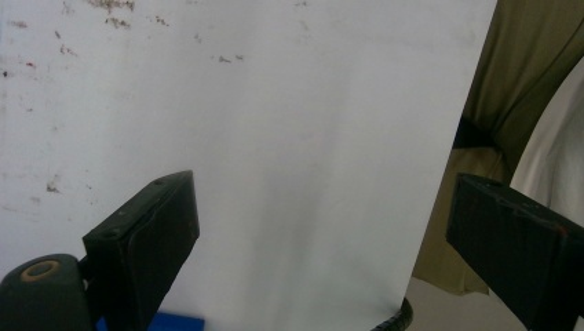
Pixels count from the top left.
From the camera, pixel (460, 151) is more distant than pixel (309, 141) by 171 mm.
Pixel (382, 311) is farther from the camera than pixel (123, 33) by 35 mm.
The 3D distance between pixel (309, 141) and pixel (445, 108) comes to 95 mm.
